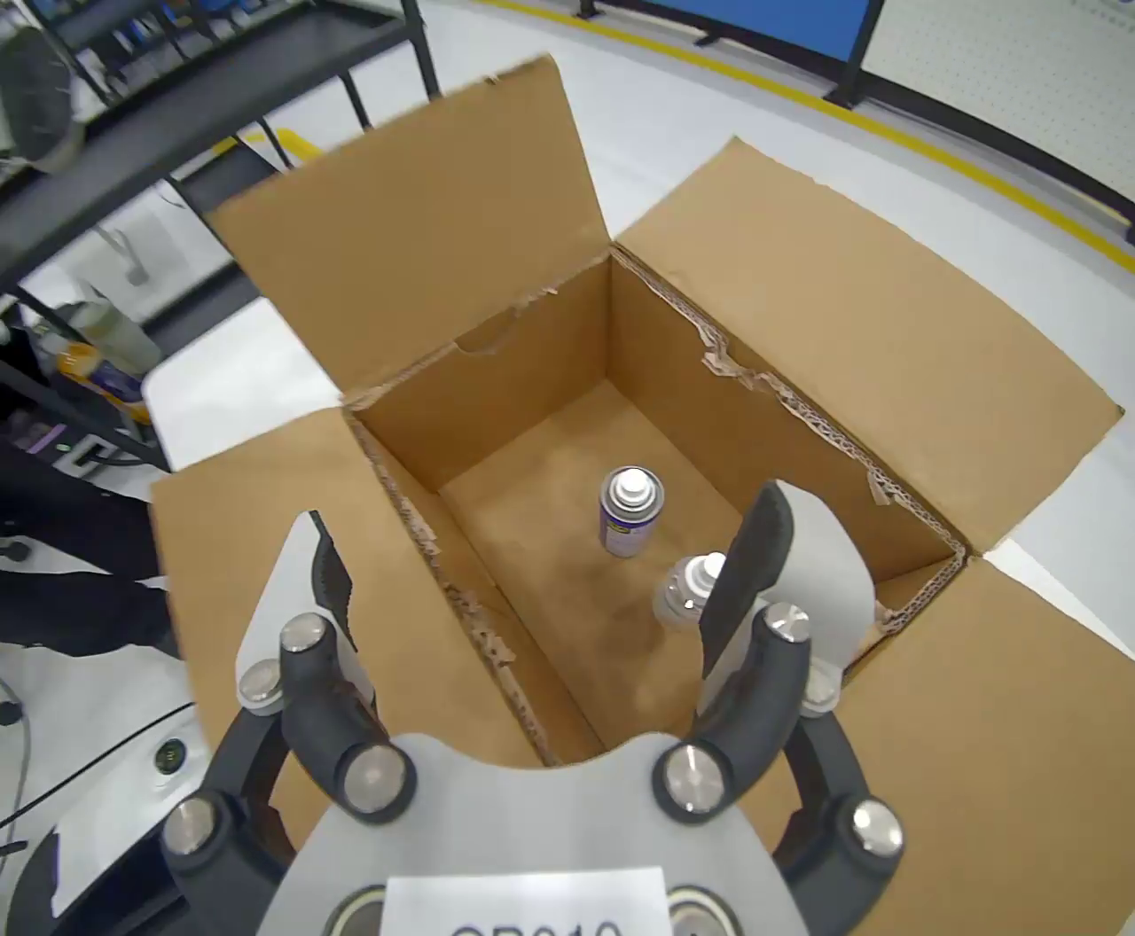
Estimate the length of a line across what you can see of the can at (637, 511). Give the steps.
Actual size: about 4.3 cm
Endpoints: (599, 511), (661, 511)
Apparent size = 661 - 599 = 62 px
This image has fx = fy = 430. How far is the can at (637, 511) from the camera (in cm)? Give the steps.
Depth = focal length * actual size / apparent size = 430 * 4.3 / 62 = 29.8 cm
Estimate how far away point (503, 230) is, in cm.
29.9
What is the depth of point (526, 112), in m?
0.268
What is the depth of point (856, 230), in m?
0.269
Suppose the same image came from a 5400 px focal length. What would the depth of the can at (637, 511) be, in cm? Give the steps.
Depth = focal length * actual size / apparent size = 5400 * 4.3 / 62 = 374.5 cm
